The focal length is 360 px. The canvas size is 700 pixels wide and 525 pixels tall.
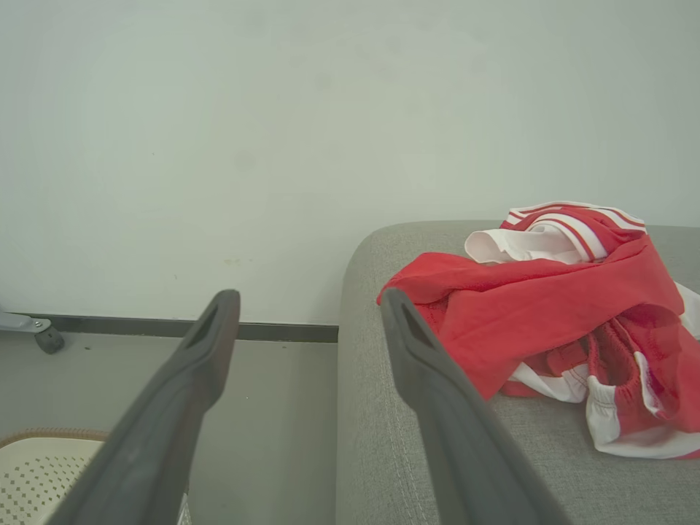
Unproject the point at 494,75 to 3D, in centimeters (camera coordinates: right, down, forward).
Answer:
(21.6, -28.2, 57.7)

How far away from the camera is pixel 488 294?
301 millimetres

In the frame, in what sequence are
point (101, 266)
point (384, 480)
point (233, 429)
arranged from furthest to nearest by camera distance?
point (101, 266) → point (233, 429) → point (384, 480)

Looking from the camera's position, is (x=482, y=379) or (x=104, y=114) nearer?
(x=482, y=379)

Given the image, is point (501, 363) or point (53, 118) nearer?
point (501, 363)

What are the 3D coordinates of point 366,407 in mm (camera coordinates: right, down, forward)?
(15, 136, 333)

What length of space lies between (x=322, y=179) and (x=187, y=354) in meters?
0.603

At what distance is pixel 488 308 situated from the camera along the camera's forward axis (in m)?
0.294

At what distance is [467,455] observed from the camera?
6.5 centimetres

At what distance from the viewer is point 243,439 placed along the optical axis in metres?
0.627

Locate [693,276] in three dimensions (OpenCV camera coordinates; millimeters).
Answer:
(439, 18, 474)

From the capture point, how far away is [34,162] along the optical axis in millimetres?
634

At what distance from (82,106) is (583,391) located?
79.0cm

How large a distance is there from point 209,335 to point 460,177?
63.6cm

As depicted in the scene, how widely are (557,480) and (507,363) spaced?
8.2 cm

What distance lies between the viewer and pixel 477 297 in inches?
12.06

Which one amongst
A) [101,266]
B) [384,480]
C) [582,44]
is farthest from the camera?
[101,266]

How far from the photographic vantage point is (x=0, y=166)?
2.089 ft

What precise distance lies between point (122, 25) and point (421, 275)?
1.885ft

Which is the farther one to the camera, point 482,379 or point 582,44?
point 582,44

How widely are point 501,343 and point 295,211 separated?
0.494m

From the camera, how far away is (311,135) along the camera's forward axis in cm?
62.0

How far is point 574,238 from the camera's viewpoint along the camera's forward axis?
0.305 metres
